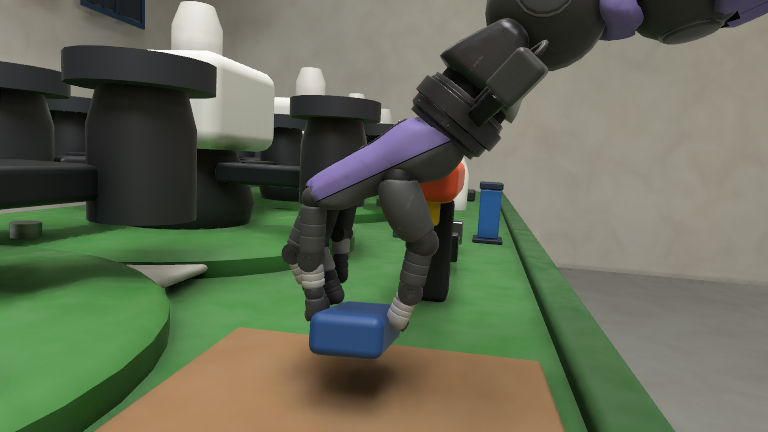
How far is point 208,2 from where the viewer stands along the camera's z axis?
5728mm

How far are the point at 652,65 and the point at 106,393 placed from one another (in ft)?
18.422

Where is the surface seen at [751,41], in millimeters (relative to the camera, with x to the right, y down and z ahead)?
(3467, -1646, 4740)

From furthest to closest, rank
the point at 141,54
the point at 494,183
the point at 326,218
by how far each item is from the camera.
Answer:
1. the point at 494,183
2. the point at 141,54
3. the point at 326,218

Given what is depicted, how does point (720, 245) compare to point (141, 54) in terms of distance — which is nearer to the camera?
point (141, 54)

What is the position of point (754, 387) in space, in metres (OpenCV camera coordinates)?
(1.856, 0.859, 2.517)

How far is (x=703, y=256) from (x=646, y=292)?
44.00 inches

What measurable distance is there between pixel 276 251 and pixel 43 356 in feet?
1.390

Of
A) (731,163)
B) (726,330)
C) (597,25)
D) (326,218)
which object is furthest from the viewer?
(731,163)

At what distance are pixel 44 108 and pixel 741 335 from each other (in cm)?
399.9

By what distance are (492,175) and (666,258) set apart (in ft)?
6.314

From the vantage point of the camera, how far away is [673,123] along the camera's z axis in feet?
16.201

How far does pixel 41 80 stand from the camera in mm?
630

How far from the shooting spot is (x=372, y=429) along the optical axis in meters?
0.310

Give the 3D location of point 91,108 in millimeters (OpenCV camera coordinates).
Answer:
(-296, -109, 508)

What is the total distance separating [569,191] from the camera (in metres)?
5.188

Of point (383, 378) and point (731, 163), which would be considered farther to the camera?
point (731, 163)

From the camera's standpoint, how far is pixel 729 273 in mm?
4979

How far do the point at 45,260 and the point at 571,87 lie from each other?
5222 millimetres

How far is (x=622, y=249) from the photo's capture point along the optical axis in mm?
5147

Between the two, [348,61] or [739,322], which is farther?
[348,61]

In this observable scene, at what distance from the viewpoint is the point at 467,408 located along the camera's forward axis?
343 mm

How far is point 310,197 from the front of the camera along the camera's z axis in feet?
1.093
